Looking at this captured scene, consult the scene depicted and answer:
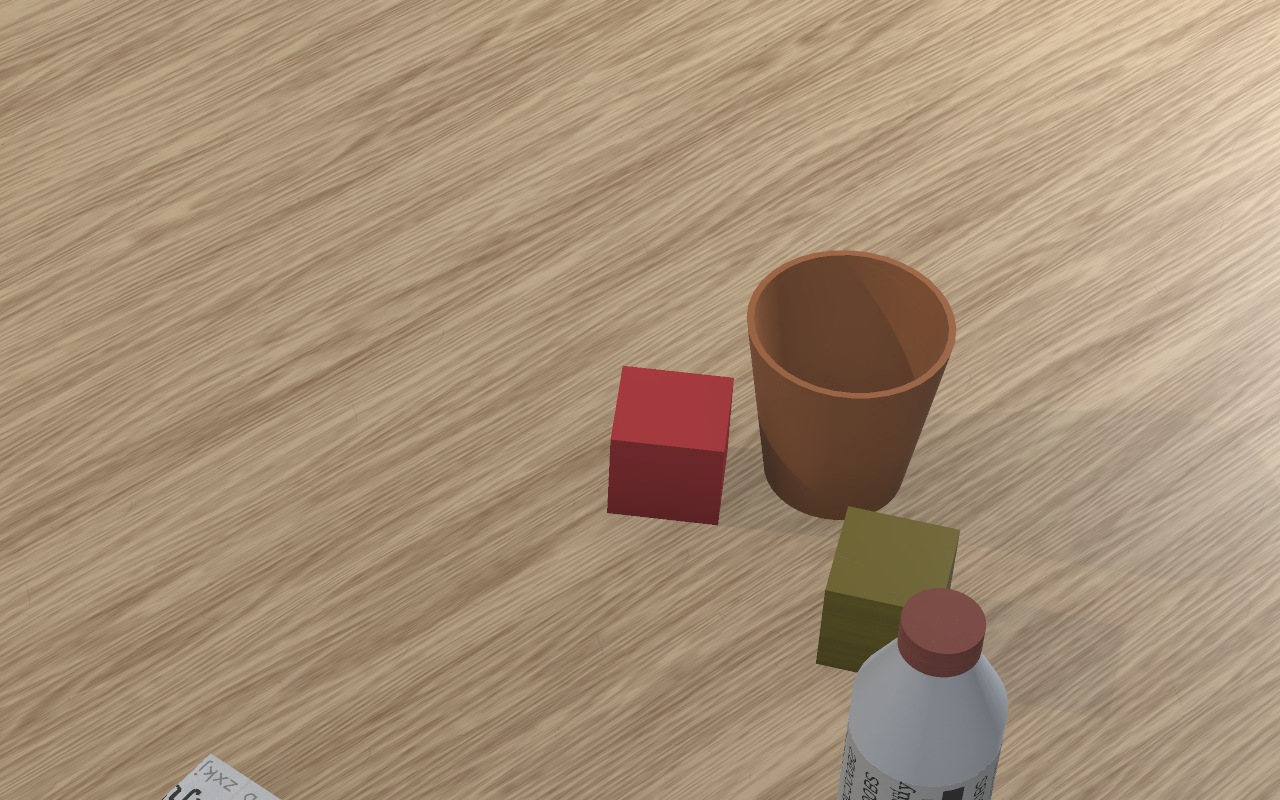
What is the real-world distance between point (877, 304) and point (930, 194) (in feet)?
0.53

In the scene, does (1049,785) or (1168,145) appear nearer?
(1049,785)

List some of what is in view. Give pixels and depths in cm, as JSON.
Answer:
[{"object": "block", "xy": [669, 445], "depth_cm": 129.3}, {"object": "cube", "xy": [878, 582], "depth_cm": 124.6}]

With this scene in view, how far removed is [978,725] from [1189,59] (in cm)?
53.6

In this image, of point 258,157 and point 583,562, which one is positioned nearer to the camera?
point 583,562

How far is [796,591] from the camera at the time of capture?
130.1 centimetres

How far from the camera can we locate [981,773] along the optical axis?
44.63 inches

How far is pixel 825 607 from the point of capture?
124.9 cm

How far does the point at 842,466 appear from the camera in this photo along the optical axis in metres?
1.30

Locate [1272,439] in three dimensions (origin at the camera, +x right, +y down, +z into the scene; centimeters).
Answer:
(27.6, 1.7, 137.2)

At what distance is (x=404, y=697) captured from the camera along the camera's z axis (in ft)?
4.12

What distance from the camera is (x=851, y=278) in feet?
4.34

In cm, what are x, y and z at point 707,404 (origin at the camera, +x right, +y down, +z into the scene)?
(2.8, 0.2, 131.0)

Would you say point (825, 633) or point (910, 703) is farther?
point (825, 633)

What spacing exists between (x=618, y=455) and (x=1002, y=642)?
0.17m

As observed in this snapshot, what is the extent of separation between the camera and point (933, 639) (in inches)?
43.24

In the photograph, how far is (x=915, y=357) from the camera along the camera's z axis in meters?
1.32

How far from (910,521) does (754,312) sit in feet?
0.35
